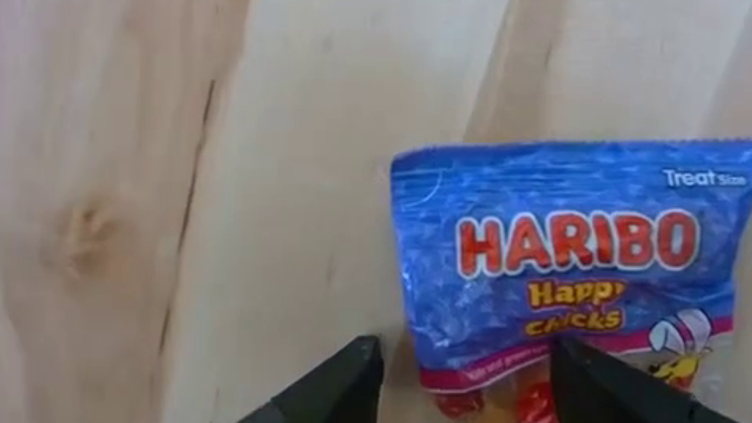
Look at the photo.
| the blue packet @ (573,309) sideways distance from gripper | right by 20 mm |
